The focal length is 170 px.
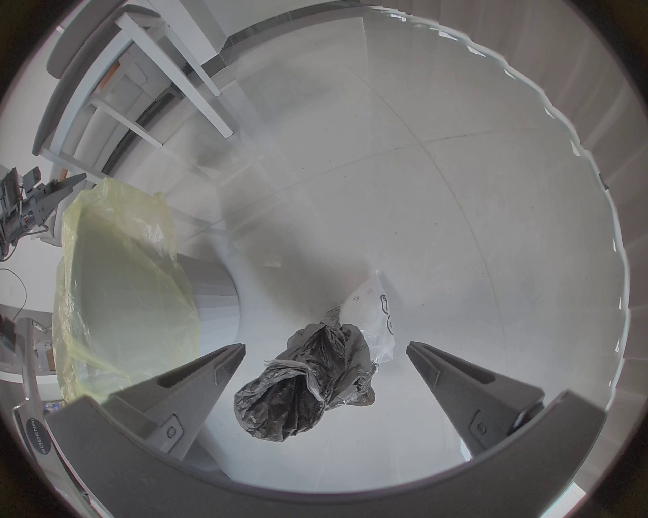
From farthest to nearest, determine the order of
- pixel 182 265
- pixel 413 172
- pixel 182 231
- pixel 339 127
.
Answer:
pixel 182 231, pixel 339 127, pixel 413 172, pixel 182 265

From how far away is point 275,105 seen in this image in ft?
1.166

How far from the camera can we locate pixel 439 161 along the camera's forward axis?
24.1cm

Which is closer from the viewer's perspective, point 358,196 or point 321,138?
point 358,196

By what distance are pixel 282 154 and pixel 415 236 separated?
0.288m

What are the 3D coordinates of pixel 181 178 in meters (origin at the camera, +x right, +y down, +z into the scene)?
(-0.413, -0.236, 0.392)

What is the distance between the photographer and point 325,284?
25.2cm

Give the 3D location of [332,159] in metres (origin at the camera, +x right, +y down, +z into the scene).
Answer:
(0.016, -0.177, 0.284)

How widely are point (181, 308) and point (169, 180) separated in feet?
1.737

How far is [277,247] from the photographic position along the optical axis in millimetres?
279

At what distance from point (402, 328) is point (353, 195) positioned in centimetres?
21.0

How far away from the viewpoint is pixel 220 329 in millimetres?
221

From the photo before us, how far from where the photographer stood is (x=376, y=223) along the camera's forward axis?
24.9 cm

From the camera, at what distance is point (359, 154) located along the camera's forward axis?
274 millimetres

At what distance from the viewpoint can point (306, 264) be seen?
26.3 cm

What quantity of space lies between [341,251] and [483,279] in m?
0.219

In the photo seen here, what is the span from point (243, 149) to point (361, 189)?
0.968 ft

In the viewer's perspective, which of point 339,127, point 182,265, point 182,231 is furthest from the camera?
point 182,231

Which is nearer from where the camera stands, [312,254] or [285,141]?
[312,254]

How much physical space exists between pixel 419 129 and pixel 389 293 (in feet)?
1.007

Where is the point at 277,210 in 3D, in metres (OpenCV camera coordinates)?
(-0.080, -0.084, 0.291)

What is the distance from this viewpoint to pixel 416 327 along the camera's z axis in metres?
0.213

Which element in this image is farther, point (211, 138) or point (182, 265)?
point (211, 138)
